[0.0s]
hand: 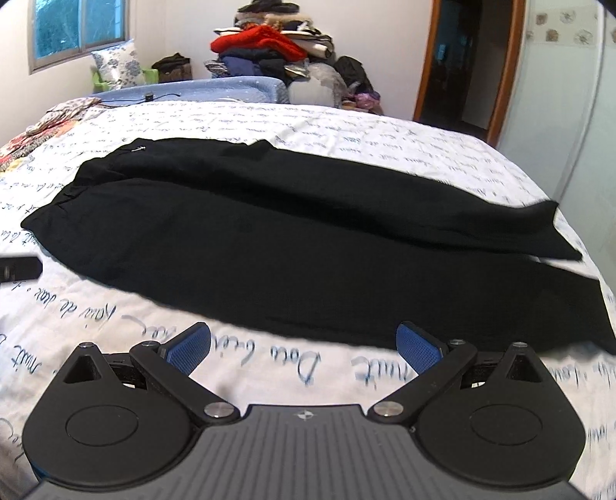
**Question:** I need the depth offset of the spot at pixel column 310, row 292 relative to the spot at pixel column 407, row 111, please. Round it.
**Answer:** -203 centimeters.

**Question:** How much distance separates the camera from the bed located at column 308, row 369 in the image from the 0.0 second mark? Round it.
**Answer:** 18 centimeters.

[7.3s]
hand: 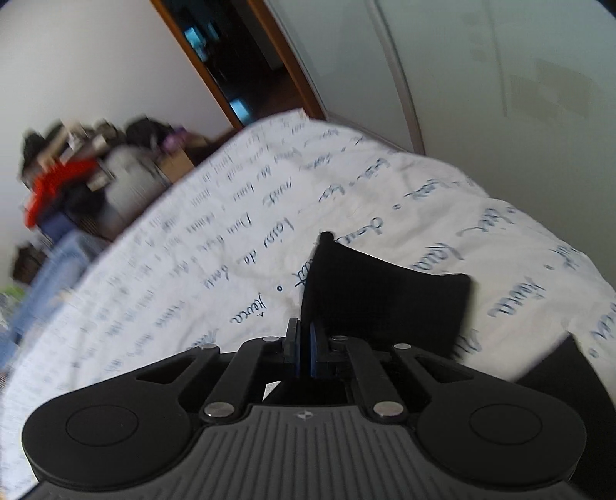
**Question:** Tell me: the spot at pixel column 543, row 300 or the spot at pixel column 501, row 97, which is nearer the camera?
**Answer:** The spot at pixel column 543, row 300.

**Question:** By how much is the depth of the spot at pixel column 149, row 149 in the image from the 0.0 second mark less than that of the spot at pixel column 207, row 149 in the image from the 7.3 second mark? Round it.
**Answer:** 171 centimeters.

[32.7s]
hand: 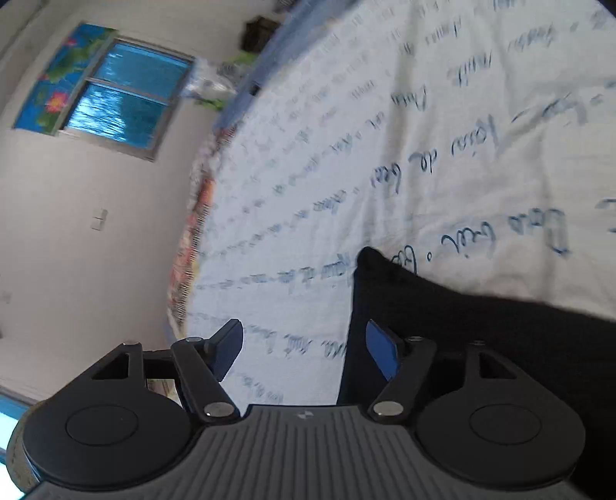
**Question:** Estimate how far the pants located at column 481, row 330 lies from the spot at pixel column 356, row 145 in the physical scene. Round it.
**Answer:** 21 centimeters.

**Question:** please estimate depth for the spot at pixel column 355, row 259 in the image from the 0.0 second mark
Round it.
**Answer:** 26 centimeters.

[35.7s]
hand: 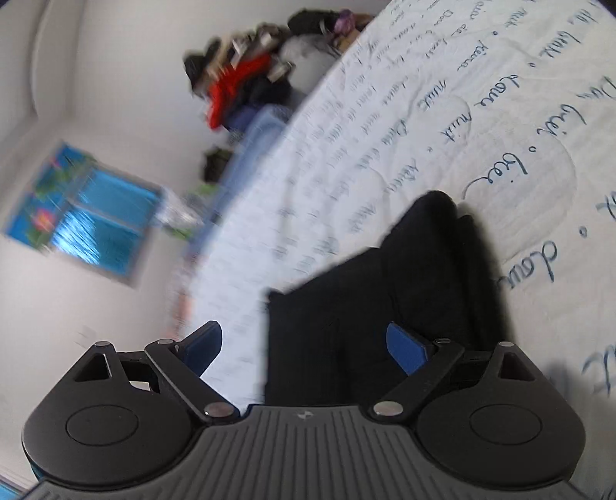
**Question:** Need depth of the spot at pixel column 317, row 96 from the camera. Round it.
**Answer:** 52 centimeters.

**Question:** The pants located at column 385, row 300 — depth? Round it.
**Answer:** 17 centimeters.

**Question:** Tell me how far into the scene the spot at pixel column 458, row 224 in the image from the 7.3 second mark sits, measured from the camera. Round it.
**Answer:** 21 centimeters.

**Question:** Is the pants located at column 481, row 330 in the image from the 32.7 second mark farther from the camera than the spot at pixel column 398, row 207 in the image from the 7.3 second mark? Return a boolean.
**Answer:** False

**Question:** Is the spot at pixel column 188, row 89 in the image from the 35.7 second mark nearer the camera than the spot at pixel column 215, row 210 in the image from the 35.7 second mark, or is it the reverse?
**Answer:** The spot at pixel column 215, row 210 in the image from the 35.7 second mark.

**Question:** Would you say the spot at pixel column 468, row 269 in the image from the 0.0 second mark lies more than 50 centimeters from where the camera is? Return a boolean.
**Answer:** False

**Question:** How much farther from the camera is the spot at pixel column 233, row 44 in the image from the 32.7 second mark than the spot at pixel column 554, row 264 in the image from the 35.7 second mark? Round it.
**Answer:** 216 centimeters.

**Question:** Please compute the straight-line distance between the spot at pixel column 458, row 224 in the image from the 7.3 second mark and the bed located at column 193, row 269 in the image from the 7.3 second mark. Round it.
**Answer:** 29 centimeters.

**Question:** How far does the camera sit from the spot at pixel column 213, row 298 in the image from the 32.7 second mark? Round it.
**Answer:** 59 centimeters.

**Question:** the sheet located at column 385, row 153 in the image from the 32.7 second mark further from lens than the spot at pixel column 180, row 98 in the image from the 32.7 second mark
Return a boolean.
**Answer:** False

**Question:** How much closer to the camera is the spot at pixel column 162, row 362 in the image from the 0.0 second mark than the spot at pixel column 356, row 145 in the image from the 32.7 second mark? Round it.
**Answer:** 19 centimeters.

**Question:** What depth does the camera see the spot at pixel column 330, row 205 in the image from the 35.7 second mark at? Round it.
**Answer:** 32 centimeters.

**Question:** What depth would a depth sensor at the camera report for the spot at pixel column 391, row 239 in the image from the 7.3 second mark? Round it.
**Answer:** 23 centimeters.

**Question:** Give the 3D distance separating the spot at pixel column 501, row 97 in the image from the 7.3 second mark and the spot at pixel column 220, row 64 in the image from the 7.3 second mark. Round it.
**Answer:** 347 centimeters.

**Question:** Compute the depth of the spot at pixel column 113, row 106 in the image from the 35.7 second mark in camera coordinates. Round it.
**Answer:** 234 centimeters.

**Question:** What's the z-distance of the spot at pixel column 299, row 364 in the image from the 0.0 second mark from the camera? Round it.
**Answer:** 18 centimeters.

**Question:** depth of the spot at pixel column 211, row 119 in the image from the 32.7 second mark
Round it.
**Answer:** 224 centimeters.

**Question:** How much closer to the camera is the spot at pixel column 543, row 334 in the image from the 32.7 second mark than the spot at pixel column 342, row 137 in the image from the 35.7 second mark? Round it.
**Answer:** 27 centimeters.

